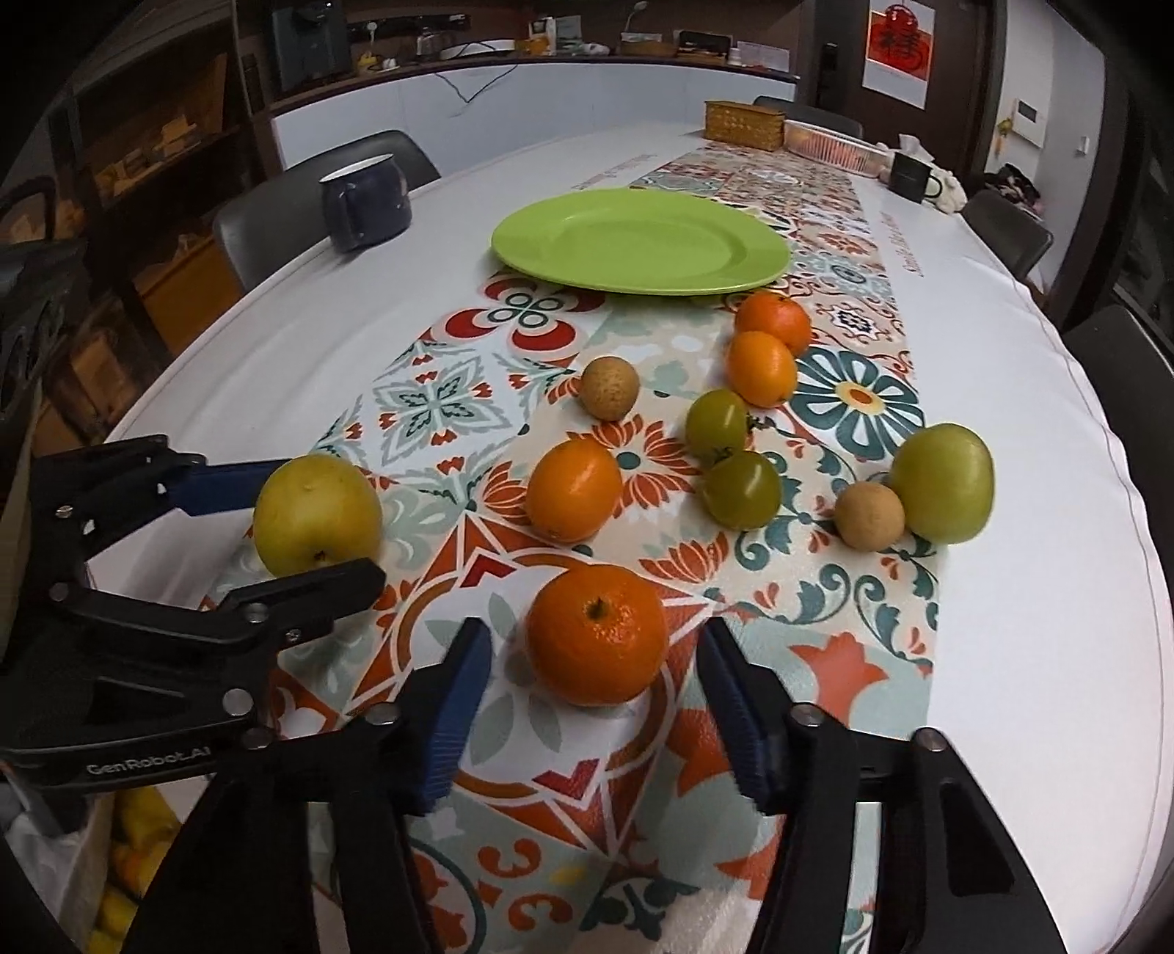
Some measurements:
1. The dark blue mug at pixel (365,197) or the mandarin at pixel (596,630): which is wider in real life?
dark blue mug
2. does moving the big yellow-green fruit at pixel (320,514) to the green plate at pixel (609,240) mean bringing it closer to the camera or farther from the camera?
farther
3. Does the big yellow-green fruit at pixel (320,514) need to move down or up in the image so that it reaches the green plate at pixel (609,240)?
up
